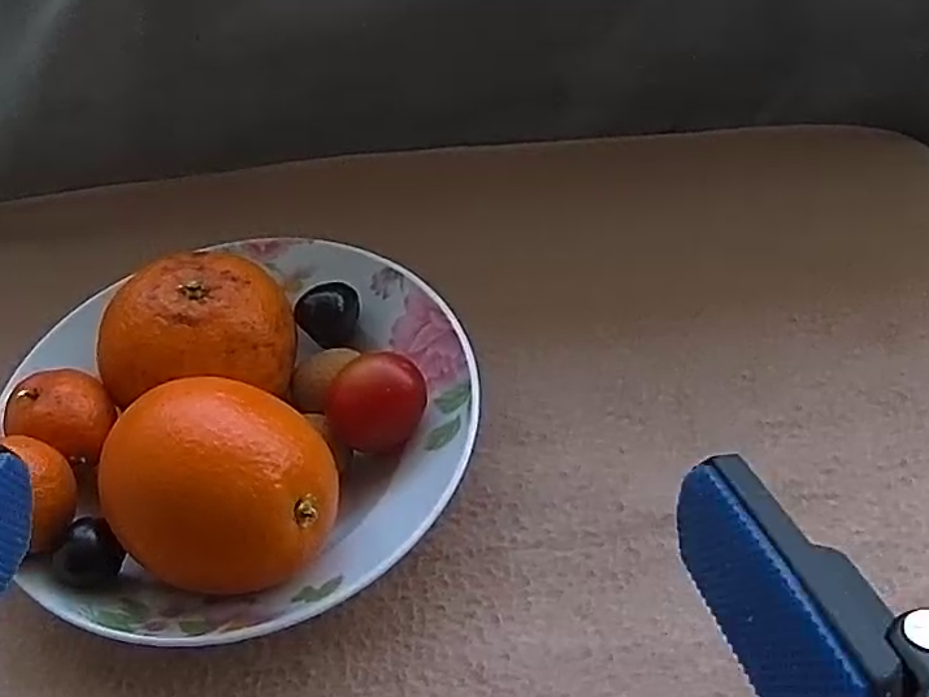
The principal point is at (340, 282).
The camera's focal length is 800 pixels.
1. Where in 3D space is the tangerine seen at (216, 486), relative to the camera? Use the camera axes x right, y up, z forward and give the answer in mm.
(-35, -66, 198)
